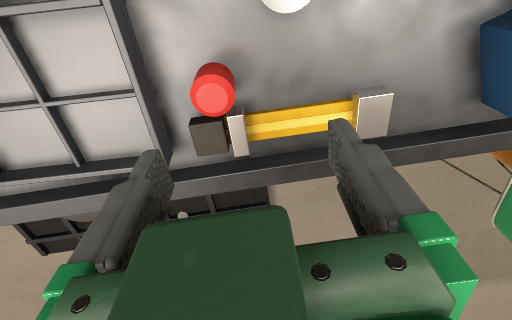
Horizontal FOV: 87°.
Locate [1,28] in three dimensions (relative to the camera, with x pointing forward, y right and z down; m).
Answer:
(0.242, -0.227, -0.118)

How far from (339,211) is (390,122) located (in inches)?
55.34

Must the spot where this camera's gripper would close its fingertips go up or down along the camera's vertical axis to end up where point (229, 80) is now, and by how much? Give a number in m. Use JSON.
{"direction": "up", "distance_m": 0.076}

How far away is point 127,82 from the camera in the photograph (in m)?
0.29

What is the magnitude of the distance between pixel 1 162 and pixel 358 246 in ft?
1.42

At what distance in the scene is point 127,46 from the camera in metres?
0.25

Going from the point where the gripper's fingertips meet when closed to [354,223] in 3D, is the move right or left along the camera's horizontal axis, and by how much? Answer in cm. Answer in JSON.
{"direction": "right", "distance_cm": 4.8}

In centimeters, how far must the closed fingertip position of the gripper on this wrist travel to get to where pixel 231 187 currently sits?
20.0

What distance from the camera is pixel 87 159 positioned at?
340 mm

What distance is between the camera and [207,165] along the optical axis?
0.36 m

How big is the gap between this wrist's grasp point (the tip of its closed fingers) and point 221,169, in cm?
19.7

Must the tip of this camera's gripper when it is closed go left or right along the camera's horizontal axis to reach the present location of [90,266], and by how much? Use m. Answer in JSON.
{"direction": "left", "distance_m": 0.049}

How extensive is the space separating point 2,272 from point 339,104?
2438 mm

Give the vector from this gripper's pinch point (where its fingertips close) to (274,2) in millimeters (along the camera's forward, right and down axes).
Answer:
(96, 23, -145)

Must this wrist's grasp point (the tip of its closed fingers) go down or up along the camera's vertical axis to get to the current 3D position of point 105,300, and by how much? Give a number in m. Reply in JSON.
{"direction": "down", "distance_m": 0.039}

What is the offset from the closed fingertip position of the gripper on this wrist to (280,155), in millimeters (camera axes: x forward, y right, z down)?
(199, 38, -3)

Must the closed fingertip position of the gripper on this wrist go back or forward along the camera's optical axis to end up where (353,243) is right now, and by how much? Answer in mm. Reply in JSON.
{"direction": "back", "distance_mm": 88}

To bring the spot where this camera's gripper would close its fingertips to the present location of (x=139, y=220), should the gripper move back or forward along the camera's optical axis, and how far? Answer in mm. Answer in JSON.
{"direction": "back", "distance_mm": 38}

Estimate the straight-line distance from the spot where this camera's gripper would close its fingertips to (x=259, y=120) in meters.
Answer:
0.17

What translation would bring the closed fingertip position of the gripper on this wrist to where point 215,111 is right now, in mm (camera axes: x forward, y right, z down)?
(113, -35, -46)
